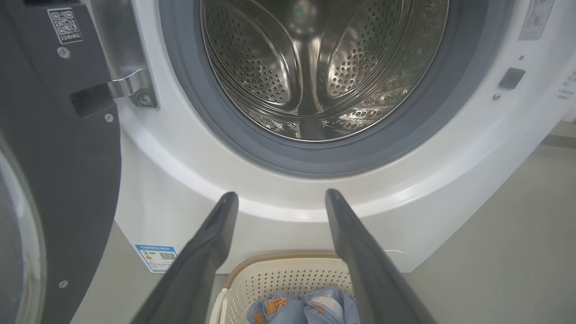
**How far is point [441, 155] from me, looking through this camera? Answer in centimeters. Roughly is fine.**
30

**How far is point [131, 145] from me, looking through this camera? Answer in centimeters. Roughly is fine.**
24

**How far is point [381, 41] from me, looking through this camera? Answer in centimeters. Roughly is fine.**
49

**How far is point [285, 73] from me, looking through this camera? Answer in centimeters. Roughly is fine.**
54

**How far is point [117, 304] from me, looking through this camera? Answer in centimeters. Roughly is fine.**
40

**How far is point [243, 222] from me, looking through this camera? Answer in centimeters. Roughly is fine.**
34

